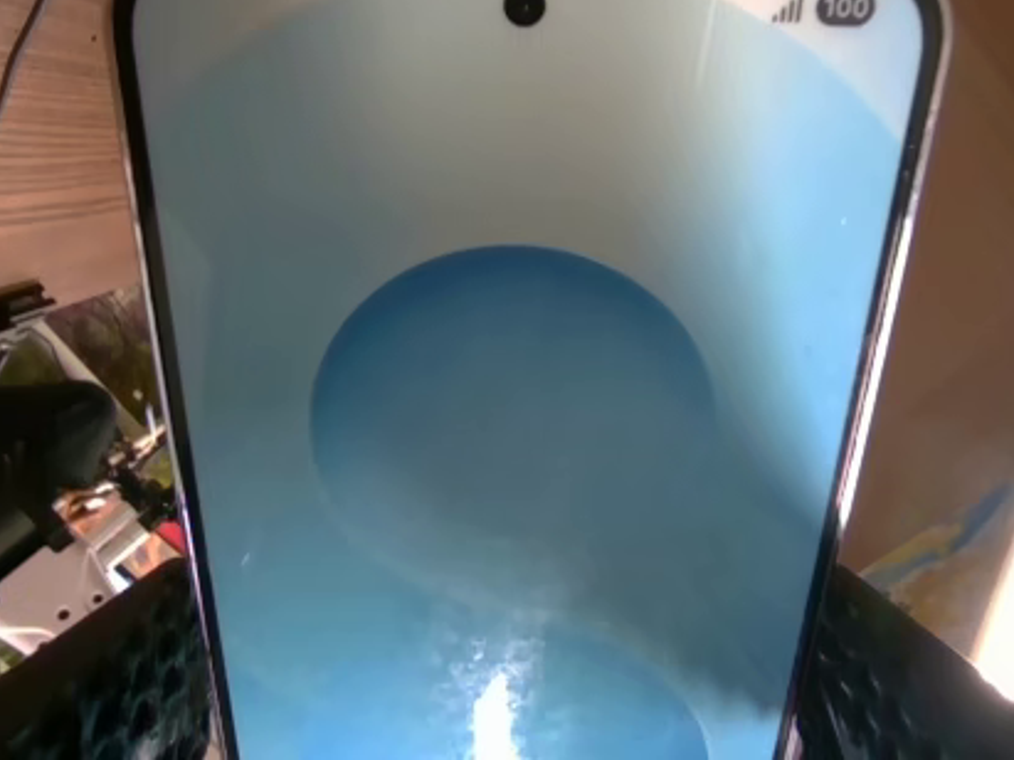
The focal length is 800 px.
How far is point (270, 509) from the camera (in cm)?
8.4
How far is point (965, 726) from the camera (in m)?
0.059
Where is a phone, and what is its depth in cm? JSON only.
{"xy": [524, 156], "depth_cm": 7.1}
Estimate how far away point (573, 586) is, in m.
0.087
